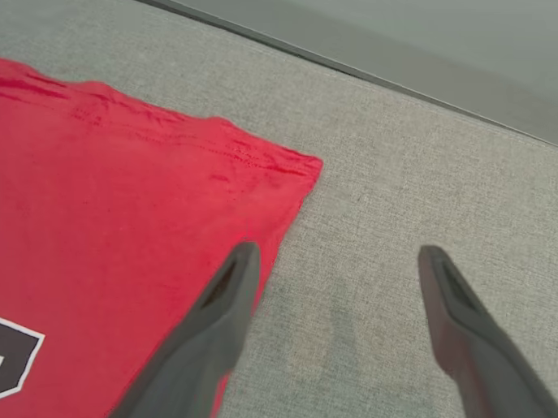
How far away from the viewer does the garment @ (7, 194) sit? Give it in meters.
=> I'd say 0.257 m.
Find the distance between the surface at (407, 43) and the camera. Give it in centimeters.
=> Roughly 47.9 cm.
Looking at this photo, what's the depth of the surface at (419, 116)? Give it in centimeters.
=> Looks like 28.5 cm.
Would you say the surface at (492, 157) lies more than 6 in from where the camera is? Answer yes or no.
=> Yes
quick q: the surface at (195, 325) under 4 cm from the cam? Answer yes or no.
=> No
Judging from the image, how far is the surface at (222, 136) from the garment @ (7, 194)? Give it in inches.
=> About 5.2 in apart.
